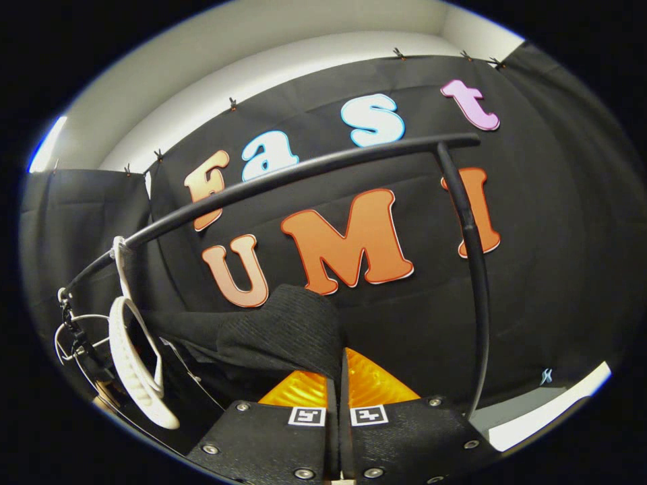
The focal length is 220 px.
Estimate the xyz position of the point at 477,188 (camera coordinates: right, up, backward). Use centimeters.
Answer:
(53.5, 22.1, -59.0)

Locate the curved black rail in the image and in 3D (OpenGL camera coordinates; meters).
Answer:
[304,172], at (-0.019, 0.077, -0.197)

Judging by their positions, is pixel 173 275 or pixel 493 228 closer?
pixel 493 228

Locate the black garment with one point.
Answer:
[284,333]

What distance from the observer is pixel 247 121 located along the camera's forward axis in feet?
2.622

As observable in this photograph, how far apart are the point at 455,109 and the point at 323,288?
952mm

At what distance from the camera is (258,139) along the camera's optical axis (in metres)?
0.782

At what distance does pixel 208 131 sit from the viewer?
0.867m

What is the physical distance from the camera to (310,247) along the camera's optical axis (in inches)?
28.93

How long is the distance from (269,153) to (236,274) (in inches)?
22.55

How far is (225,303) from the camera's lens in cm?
89.8

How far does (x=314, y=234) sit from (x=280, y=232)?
0.432ft

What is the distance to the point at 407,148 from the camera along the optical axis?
0.191 metres

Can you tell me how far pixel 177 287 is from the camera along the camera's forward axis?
2.977ft

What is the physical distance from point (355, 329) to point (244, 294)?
1.568 feet

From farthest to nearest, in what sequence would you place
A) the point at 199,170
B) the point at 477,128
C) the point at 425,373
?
the point at 199,170
the point at 425,373
the point at 477,128

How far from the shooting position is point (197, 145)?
34.93 inches

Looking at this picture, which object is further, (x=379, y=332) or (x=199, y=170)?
(x=199, y=170)

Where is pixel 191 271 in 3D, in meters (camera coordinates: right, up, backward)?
(-0.655, -0.156, -0.916)
